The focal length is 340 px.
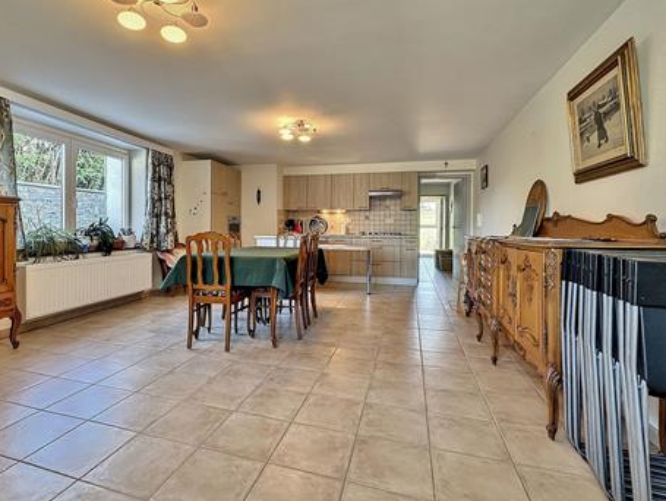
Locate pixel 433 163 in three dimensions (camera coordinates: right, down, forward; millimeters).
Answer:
(1846, -1684, 6704)

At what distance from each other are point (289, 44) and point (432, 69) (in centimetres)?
120

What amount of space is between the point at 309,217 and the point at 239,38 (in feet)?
17.1

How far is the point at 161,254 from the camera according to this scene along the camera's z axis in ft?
16.6

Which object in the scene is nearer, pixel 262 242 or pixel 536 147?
pixel 536 147

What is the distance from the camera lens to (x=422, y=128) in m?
4.49

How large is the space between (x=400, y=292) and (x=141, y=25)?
5090 mm

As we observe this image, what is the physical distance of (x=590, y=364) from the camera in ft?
4.92

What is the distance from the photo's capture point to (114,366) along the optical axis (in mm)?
2432

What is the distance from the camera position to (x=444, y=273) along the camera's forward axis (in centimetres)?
861

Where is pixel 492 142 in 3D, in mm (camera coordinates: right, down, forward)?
(2262, -1591, 5227)

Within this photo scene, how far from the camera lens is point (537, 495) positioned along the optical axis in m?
1.47

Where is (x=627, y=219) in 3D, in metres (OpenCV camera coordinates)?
(1.59, -0.19, 2.09)

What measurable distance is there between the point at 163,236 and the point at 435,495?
192 inches

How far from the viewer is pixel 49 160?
11.7 ft

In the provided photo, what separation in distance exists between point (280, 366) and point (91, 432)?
1.25 m

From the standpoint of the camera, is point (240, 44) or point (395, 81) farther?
point (395, 81)

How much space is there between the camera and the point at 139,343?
296 centimetres

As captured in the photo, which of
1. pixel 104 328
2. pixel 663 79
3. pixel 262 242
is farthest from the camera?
pixel 262 242

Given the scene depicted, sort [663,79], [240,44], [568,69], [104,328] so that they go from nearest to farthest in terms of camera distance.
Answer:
1. [663,79]
2. [240,44]
3. [568,69]
4. [104,328]

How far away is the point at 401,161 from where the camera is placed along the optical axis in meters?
6.77

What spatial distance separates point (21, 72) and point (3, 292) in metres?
1.86

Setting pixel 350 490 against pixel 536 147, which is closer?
pixel 350 490
